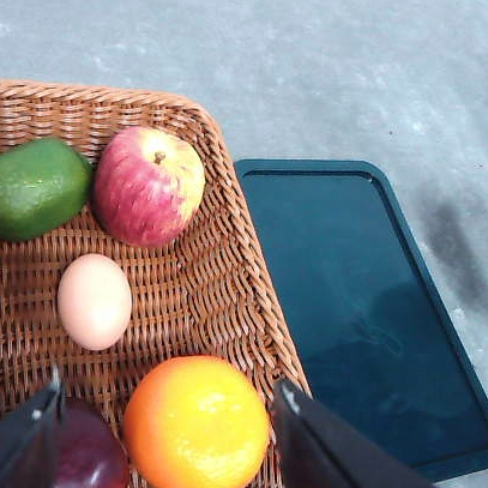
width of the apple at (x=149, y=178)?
2.6 in.
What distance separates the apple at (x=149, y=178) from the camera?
12.9 in.
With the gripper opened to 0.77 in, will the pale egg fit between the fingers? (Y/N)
N.
